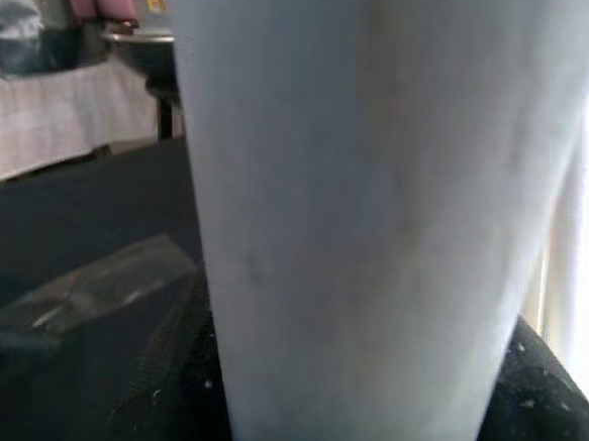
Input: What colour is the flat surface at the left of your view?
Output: It is black or very dark grey.
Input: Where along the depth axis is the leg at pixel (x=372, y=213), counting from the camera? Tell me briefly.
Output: The camera is 4.8 centimeters from the leg at pixel (x=372, y=213).
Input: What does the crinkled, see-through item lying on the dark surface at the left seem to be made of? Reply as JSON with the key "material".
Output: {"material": "clear plastic"}
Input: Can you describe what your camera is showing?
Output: A blurry pale grey, tapering object fills the middle of the view very close to the camera, with dark surfaces on both sides and a dark bowl-like object with a shiny rim at the upper left.
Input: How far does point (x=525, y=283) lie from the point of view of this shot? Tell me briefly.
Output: 6.1 centimeters.
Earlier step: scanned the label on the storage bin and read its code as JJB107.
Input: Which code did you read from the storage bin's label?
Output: The code I read was JJB107.
